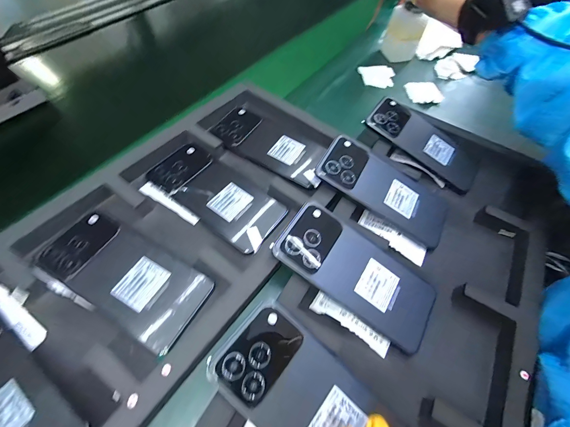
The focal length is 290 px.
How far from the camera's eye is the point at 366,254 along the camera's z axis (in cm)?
29.3

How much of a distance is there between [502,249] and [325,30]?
2.176 feet

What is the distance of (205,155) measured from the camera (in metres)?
0.362

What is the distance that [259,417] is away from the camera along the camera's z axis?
21.0cm

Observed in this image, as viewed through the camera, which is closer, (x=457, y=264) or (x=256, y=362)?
(x=256, y=362)

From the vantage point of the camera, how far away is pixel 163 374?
0.223 metres

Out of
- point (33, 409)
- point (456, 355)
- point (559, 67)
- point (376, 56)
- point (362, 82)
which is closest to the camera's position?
point (33, 409)

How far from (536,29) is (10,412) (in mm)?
587

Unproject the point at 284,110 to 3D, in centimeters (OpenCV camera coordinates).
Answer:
(0.0, -14.6, 40.4)

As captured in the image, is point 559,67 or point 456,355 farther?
point 559,67

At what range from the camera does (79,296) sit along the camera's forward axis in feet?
0.871

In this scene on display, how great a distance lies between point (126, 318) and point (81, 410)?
0.069m

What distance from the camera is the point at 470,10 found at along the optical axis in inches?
13.52

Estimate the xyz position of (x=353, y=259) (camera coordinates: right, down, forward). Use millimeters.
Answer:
(69, 46, 288)

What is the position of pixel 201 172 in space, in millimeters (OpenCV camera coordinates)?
(-102, -51, 350)

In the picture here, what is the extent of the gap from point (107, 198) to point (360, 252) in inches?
10.94

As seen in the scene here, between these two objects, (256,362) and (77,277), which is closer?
(256,362)

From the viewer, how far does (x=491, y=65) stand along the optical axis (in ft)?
1.170

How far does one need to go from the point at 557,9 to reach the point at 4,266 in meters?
0.618

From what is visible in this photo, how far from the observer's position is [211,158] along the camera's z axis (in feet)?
1.187

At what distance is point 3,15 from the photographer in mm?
1686

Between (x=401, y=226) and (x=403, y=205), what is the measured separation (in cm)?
2.7

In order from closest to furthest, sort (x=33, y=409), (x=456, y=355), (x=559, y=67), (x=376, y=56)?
(x=33, y=409), (x=456, y=355), (x=559, y=67), (x=376, y=56)
